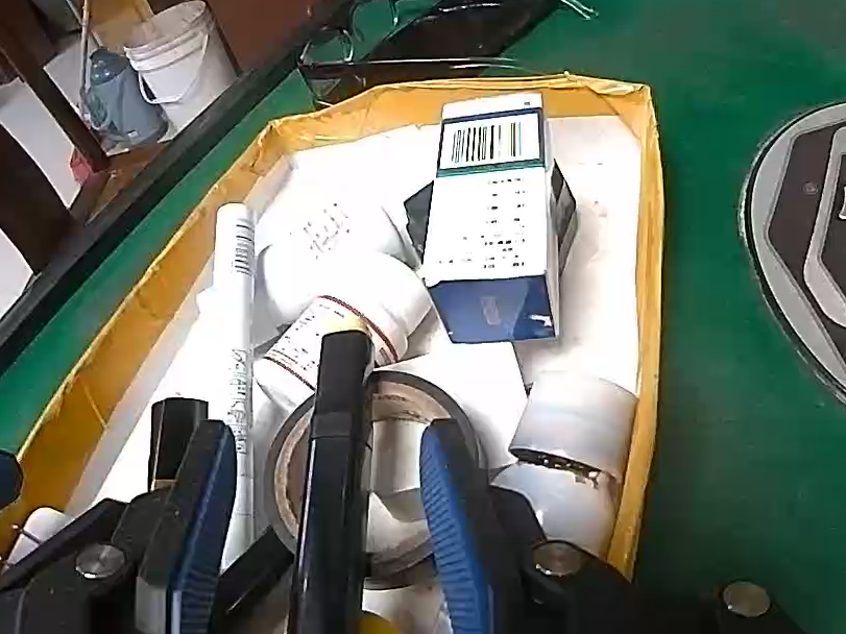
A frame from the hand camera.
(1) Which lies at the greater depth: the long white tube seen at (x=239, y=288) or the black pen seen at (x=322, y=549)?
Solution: Seen from the camera, of the long white tube seen at (x=239, y=288) and the black pen seen at (x=322, y=549) the further one is the long white tube.
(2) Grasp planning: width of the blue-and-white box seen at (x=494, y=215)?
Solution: In reality, the blue-and-white box seen at (x=494, y=215) is 3.9 cm wide.
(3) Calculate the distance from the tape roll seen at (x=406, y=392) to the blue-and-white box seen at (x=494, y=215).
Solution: The direct distance between the tape roll seen at (x=406, y=392) and the blue-and-white box seen at (x=494, y=215) works out to 5.5 cm.
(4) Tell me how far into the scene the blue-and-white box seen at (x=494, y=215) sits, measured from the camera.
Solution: Measured from the camera, the blue-and-white box seen at (x=494, y=215) is 17.6 cm away.
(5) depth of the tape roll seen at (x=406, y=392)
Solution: The tape roll seen at (x=406, y=392) appears at a camera distance of 16.9 cm.
